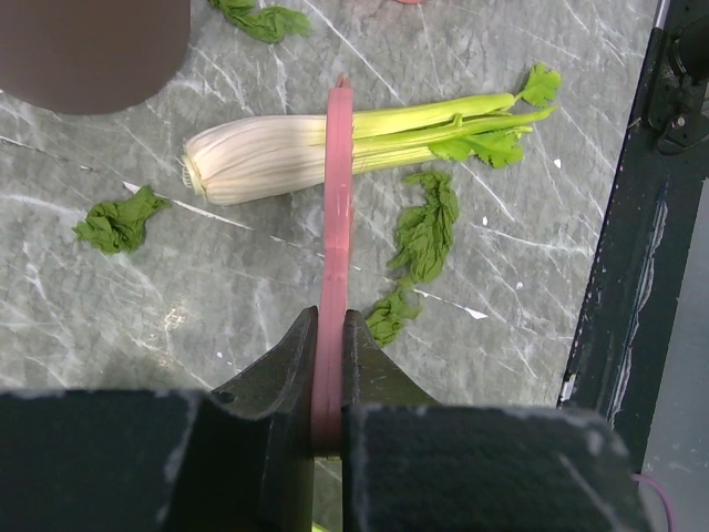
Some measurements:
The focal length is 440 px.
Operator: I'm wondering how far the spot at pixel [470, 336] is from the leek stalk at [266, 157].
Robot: 239 mm.
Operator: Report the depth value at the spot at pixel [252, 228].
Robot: 346 mm.
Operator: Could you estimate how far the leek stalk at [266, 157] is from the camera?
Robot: 311 mm.
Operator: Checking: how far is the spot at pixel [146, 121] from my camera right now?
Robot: 327 mm.
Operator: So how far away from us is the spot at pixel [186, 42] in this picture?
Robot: 325 mm.
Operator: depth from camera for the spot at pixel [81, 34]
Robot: 217 mm.
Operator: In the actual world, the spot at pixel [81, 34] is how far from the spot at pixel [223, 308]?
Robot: 195 mm.
